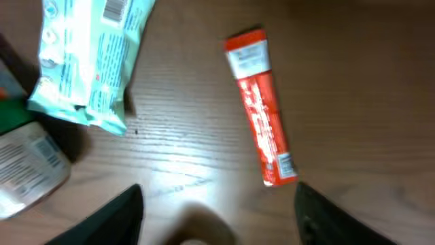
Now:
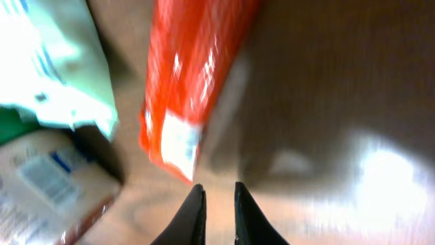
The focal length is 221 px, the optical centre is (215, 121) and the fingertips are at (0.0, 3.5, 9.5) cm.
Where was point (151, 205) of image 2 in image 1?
[85, 183]
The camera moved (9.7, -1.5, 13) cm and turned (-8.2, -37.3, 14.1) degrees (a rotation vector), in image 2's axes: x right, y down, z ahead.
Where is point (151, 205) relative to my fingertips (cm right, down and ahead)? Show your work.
Same point in image 1: (85, 183)
Lens distortion: small
Corrected for the turn = (85, 183) rotated by (8.2, 37.3, -14.1) degrees = (254, 153)
Shift in x = 254 − 151 = 103 px
Pixels from centre = 254 − 215 = 39 px
Depth = (focal length × move right − pixels from centre × move ahead) ÷ shift = (221 × 9.7 − 39 × 13) ÷ 103 = (2143.7 − 507) ÷ 103 = 1636.7 ÷ 103 = 15.9 cm
Right of the camera = (x − centre x) × depth ÷ focal length = (151 − 215) × 15.9 ÷ 221 = -4.6 cm
Down from the camera = (y − centre y) × depth ÷ focal length = (205 − 121) × 15.9 ÷ 221 = 6.0 cm
From the fingertips = (right, down, depth) − fingertips = (-4.6, 6.0, 15.9) − (0.0, 3.5, 9.5) = (-4.6, 2.5, 6.4) cm
Between the fingers? no
